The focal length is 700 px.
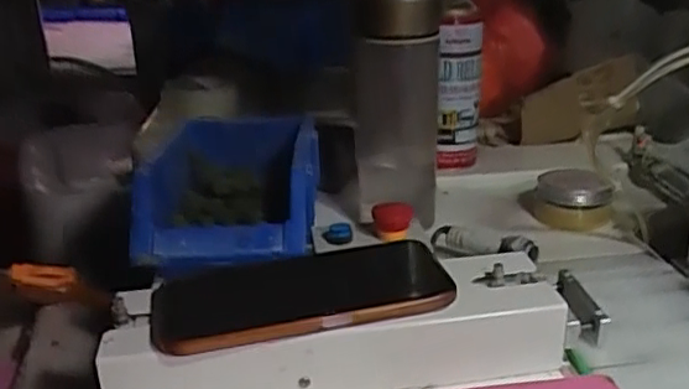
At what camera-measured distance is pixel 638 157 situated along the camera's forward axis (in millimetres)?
662

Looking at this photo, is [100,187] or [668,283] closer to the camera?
[668,283]

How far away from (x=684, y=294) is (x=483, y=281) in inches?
5.97

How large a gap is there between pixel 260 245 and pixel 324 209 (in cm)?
15.9

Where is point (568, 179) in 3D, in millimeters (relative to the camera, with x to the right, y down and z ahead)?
(197, -14, 610)

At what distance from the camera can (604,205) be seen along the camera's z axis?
1.911 ft

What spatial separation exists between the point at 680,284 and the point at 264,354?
290mm

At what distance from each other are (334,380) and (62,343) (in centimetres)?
30.8

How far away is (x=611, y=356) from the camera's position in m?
0.401

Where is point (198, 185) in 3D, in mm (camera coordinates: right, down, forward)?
(-120, -7, 595)

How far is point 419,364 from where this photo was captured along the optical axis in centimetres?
38.9

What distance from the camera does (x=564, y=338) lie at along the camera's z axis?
39.4 centimetres

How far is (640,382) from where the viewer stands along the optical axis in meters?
0.379

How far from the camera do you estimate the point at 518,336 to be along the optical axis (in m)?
0.391

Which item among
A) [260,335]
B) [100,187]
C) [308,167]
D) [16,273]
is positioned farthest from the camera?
[100,187]

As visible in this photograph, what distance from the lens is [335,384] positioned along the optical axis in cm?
38.6

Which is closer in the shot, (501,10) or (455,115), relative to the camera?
(455,115)

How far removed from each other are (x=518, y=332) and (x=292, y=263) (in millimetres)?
146

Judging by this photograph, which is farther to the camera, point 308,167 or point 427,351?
point 308,167

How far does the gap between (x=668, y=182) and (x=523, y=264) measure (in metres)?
0.299

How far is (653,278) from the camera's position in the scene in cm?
47.3

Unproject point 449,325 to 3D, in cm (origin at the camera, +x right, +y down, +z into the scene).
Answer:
(5.8, 7.2, 38.6)

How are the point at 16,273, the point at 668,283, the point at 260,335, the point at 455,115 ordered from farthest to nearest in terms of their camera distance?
the point at 455,115 → the point at 16,273 → the point at 668,283 → the point at 260,335
